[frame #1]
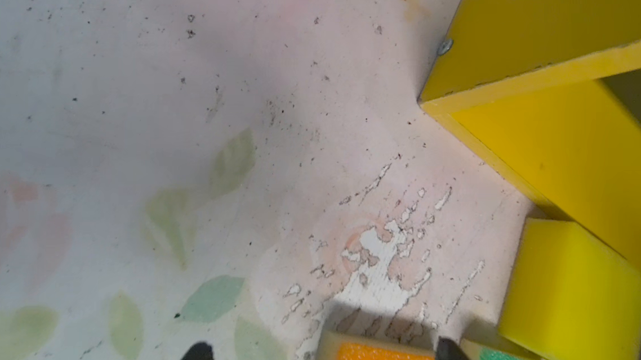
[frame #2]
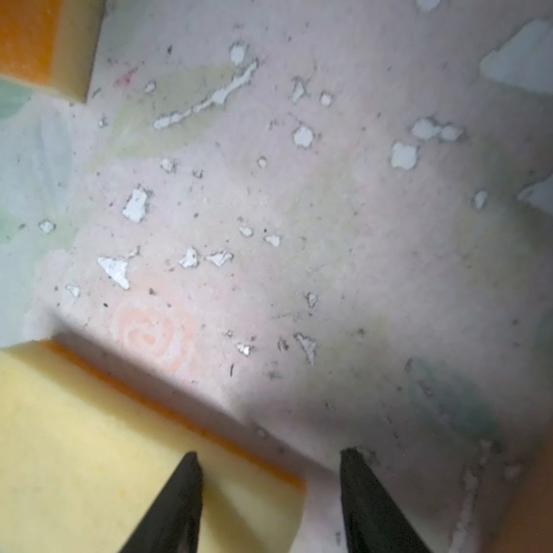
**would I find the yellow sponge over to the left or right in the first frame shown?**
right

